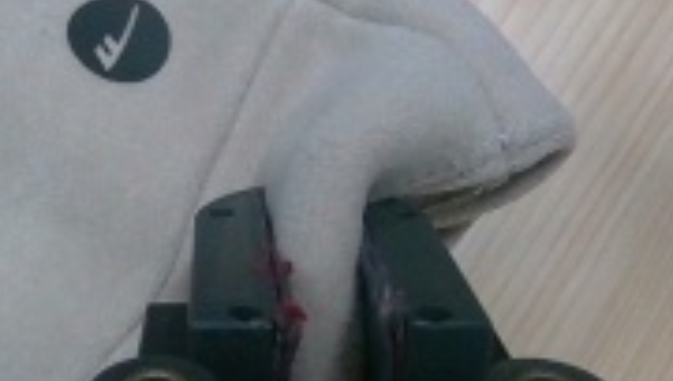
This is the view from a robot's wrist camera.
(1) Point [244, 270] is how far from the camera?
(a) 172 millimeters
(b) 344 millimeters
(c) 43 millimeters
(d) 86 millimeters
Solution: (d)
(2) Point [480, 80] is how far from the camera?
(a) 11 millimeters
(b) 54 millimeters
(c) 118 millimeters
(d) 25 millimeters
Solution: (c)
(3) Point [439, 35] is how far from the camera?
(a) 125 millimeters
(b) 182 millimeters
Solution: (a)
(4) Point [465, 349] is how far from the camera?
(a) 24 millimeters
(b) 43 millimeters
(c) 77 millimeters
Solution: (c)
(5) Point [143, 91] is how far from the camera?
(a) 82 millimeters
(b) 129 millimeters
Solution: (b)
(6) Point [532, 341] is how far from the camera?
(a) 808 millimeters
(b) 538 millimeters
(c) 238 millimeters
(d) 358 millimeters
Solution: (c)
